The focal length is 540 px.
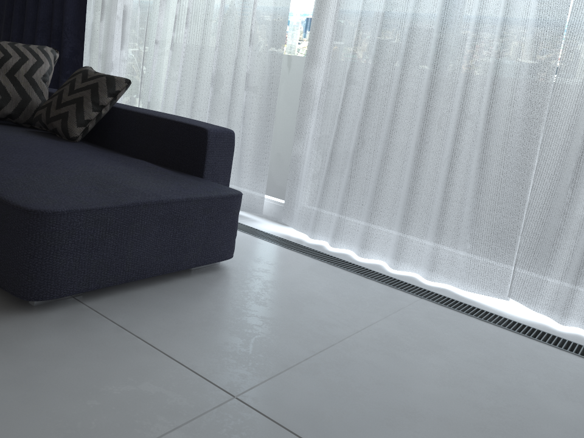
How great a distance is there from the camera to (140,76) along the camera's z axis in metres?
3.35

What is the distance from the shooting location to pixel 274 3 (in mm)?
2673

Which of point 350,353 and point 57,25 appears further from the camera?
point 57,25

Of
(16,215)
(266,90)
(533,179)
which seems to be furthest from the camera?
(266,90)

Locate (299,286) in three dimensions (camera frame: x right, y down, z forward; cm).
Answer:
(3, 25, 199)

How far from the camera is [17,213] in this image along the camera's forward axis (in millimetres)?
1423

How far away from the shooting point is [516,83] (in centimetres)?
202

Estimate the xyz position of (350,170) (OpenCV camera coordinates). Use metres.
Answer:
(0.27, -0.22, 2.42)

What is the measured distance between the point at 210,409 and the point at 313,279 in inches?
37.9

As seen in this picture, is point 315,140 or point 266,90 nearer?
point 315,140

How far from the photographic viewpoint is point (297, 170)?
2.65 metres

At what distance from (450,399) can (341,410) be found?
1.02 ft

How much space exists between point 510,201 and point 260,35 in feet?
4.94

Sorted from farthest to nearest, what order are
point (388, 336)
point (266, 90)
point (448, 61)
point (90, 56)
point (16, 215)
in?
point (90, 56), point (266, 90), point (448, 61), point (388, 336), point (16, 215)

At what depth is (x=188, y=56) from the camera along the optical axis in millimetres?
3068

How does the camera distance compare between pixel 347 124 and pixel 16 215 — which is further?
pixel 347 124

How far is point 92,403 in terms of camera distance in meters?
1.14

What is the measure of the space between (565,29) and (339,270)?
1.31 meters

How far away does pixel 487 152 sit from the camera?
6.74ft

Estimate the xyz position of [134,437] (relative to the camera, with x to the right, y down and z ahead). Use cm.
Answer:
(-30, 41, 106)

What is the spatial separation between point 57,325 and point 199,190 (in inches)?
26.6

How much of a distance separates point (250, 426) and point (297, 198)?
1594 millimetres

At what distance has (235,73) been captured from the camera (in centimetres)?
286
